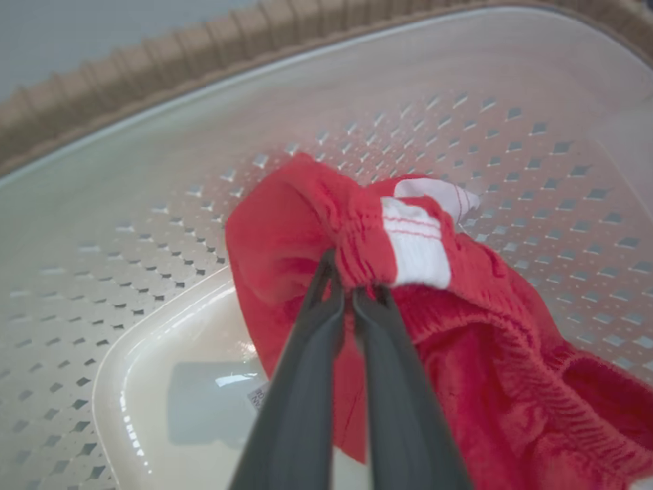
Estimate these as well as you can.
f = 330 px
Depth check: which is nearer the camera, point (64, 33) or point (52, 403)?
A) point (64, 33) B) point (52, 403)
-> B)
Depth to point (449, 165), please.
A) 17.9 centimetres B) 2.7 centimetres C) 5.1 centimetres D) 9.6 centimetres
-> A)
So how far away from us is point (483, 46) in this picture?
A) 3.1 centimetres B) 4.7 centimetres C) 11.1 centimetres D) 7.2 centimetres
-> C)
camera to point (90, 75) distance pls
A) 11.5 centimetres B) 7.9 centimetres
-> B)
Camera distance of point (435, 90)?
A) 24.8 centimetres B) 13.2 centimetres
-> B)
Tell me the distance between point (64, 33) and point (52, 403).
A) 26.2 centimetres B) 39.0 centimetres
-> A)
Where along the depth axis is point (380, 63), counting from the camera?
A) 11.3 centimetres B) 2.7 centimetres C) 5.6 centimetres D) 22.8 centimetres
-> A)
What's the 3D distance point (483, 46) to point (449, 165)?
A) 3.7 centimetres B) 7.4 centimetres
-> B)
